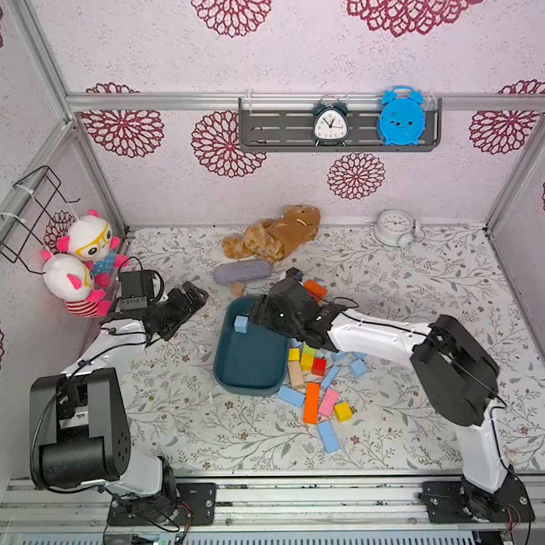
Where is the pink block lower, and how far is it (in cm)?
(331, 396), 88.8 cm
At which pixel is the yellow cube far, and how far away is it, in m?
(344, 413), 0.856 m
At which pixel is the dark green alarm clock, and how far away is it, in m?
(330, 122), 0.918 m
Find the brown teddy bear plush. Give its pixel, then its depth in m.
(274, 239), 1.078 m
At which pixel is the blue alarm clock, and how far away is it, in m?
(402, 119), 0.916 m
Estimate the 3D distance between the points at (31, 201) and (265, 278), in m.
0.58
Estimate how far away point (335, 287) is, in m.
1.09
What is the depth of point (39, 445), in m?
0.44
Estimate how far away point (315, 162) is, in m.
1.11
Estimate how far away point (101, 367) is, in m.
0.49
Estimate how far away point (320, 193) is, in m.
1.20
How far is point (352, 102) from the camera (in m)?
0.94
